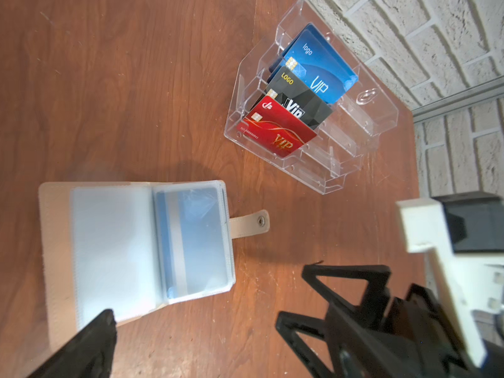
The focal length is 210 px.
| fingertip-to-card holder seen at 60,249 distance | 13.7 cm |
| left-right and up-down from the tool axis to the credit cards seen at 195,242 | Left: 2.4 cm, then down: 3.7 cm |
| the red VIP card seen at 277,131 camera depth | 26.3 cm |
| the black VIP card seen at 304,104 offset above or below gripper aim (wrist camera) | Up: 6.5 cm |
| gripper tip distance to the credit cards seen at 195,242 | 10.4 cm |
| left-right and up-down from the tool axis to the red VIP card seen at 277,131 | Right: 6.9 cm, then up: 3.5 cm |
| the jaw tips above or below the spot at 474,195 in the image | Below |
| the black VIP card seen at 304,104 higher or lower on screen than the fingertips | Higher |
